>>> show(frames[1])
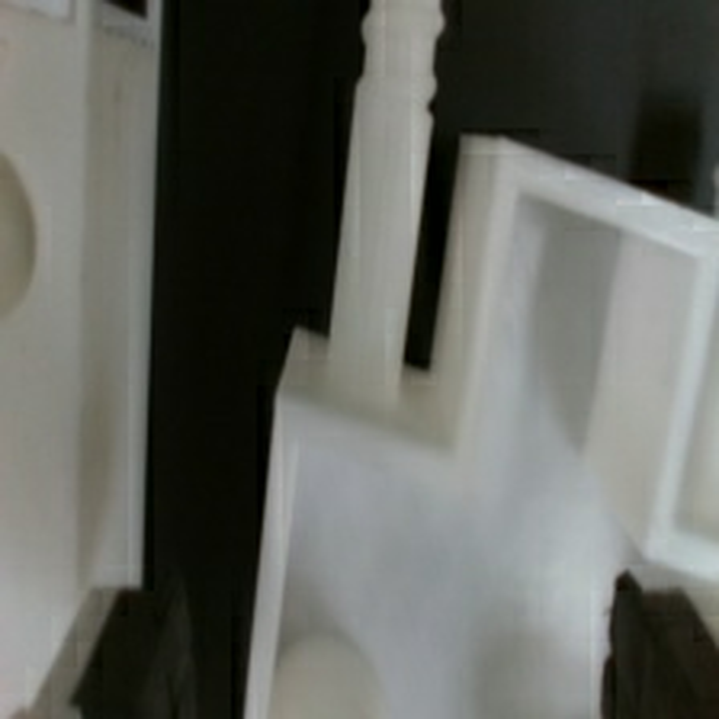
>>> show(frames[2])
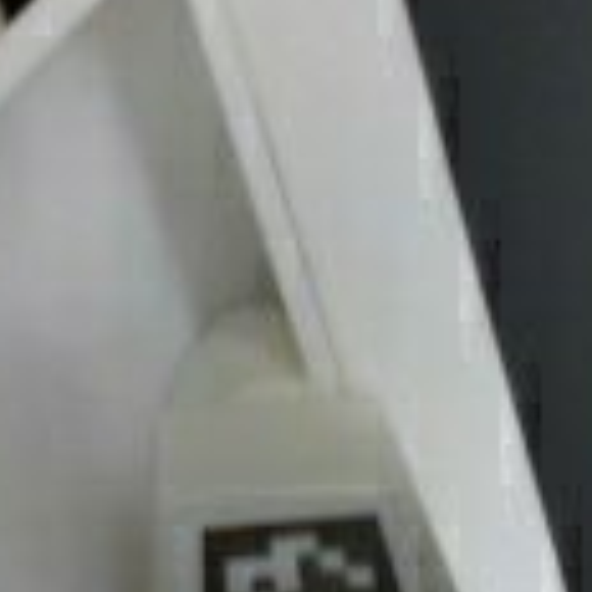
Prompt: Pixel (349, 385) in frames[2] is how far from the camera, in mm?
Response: approx. 115 mm

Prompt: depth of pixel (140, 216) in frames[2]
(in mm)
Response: approx. 135 mm

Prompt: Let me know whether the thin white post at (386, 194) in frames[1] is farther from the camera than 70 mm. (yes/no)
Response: yes

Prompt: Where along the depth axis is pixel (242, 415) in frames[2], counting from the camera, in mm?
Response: approx. 97 mm

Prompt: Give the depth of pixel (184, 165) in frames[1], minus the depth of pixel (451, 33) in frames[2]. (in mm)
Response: -32 mm

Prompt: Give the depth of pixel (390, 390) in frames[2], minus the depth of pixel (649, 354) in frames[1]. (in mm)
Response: 21 mm

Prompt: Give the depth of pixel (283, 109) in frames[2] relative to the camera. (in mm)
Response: approx. 109 mm

